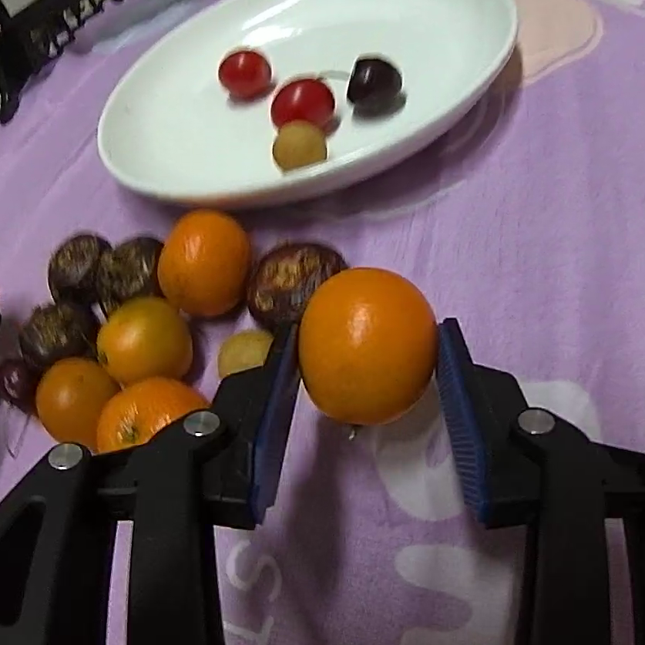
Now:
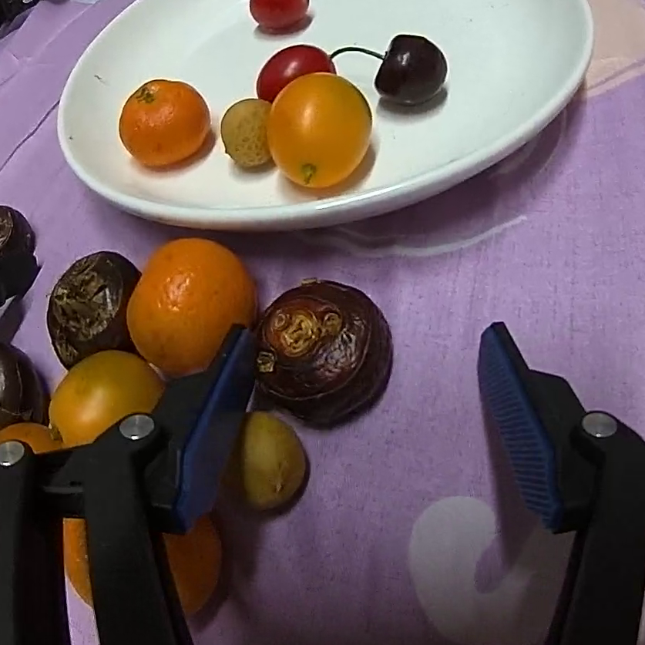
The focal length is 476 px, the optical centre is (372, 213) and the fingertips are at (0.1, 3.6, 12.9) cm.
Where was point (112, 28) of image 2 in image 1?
[133, 73]
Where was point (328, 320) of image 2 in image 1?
[306, 261]
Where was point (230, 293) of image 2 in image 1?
[230, 247]
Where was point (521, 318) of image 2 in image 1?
[459, 255]
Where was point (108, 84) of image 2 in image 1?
[136, 115]
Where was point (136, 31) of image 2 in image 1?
[152, 74]
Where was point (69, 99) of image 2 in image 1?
[105, 129]
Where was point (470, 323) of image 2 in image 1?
[418, 264]
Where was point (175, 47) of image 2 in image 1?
[186, 86]
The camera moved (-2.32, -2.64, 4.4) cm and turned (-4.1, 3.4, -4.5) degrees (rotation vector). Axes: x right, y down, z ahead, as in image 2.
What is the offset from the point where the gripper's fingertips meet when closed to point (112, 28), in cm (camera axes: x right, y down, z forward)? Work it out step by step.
Match in image 1: (133, 73)
Lens distortion: too large to triangulate
Depth: about 23.2 cm
Right of the camera: about -15.1 cm
Down from the camera: about -10.8 cm
From the fingertips = (right, down, depth) - fingertips = (-15.1, -10.8, 23.2) - (0.1, 3.6, 12.9) = (-15.2, -14.4, 10.3) cm
Between the fingers? no
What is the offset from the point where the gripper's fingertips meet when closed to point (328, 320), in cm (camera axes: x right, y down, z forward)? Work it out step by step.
Match in image 1: (306, 261)
Lens distortion: small
With the camera's turn undone = (306, 261) rotated by (4.1, -3.4, 4.5) degrees = (275, 221)
Parallax in y = 221 - 320 = -99 px
Pixels from centre = 221 - 213 = 8 px
Depth = (focal length * move down - pixels from centre * move ahead) / parallax = (476 * (-2.64) - 8 * 4.4) / (-99) = (-1256.64 - 35.2) / (-99) = -1291.84 / (-99) = 13.0 cm
Right of the camera = (x - centre x) * depth / focal length = (328 - 372) * 13.0 / 476 = -1.2 cm
Down from the camera = (y - centre y) * depth / focal length = (320 - 213) * 13.0 / 476 = 2.9 cm
From the fingertips = (right, down, depth) - fingertips = (-1.2, 2.9, 13.0) - (0.1, 3.6, 12.9) = (-1.3, -0.7, 0.1) cm
Between the fingers? yes
